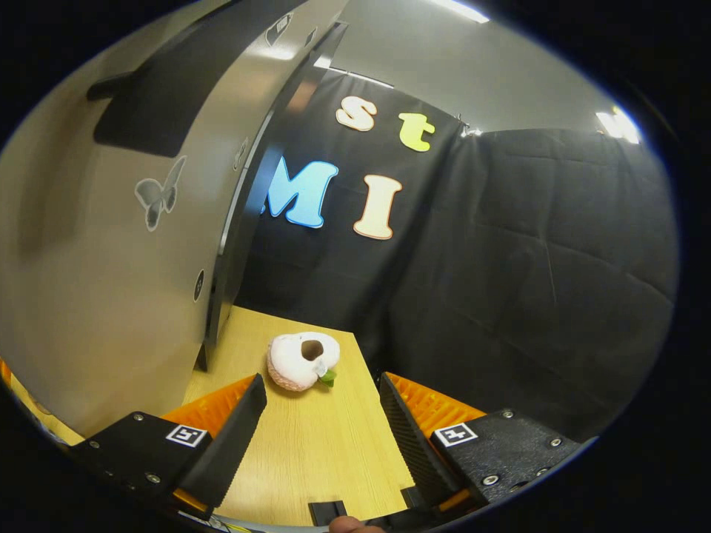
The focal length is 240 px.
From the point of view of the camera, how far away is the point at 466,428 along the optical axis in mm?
67

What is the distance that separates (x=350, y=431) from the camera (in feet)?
1.278

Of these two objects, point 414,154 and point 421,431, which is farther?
point 414,154

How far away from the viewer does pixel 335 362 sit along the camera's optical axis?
0.519 meters

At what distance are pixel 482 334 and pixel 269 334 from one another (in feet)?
2.342

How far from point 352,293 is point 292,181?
0.556m

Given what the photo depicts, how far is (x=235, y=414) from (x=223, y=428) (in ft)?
0.050

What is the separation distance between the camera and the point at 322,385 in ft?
1.674

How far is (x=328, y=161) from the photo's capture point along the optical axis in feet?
2.790

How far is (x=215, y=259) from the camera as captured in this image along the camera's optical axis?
0.963 ft

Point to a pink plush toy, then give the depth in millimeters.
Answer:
(302,360), 466 millimeters

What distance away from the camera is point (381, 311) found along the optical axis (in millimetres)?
1041

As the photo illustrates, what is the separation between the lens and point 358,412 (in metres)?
0.459

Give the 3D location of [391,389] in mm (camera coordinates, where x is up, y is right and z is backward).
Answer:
(-82, 24, -123)

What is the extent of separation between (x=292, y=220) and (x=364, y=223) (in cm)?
28.5

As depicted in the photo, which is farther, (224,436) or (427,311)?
(427,311)

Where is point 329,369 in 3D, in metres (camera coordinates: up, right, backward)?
(-0.278, -0.054, -0.511)

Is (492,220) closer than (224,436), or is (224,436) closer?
(224,436)
